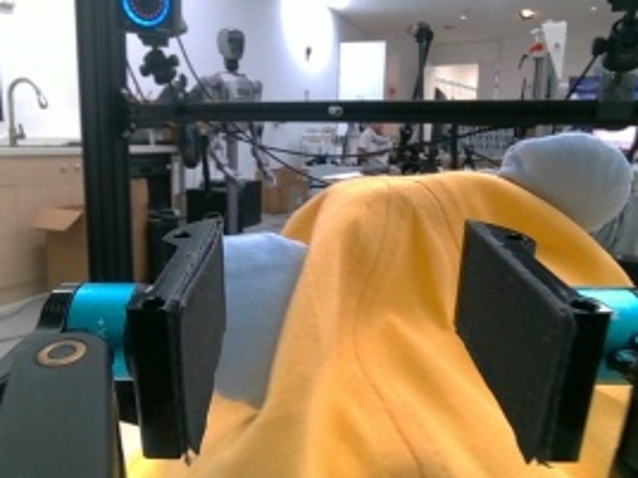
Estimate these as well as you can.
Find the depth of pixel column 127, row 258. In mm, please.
1242 millimetres.
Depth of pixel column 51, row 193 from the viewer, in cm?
About 292.8 centimetres.
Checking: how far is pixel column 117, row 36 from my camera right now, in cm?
112.8 centimetres, roughly.
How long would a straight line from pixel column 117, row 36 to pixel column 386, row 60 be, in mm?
5504 millimetres
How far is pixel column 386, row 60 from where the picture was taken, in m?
6.216 metres, roughly.
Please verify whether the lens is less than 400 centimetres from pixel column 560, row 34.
yes
